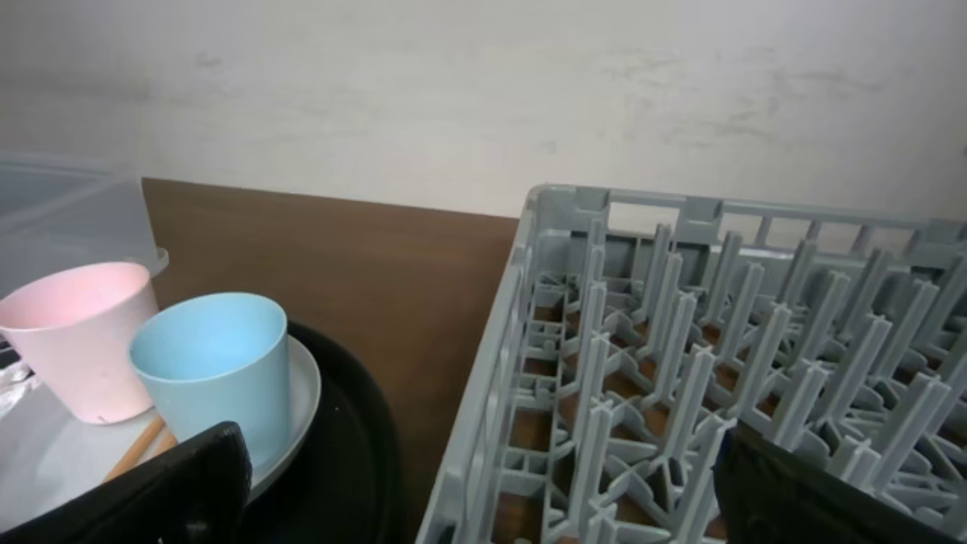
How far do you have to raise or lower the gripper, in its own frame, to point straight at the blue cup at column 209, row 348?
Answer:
Down 9.0 centimeters
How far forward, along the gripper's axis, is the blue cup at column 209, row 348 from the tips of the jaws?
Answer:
17.1 centimeters
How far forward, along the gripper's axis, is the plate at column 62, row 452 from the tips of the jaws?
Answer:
14.8 centimeters
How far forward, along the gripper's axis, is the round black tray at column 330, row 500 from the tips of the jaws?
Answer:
12.0 centimeters
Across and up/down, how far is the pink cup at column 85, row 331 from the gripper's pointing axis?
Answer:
Left 21.8 centimeters and down 7.0 centimeters
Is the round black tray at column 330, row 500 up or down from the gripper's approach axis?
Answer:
Down
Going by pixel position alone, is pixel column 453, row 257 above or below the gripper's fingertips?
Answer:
Above
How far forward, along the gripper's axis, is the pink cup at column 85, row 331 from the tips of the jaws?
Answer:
15.6 centimeters
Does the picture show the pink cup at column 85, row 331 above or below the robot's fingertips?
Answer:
Above
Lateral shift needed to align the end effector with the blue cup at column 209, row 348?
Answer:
Left 16.1 centimeters
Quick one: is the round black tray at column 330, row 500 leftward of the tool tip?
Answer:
Yes
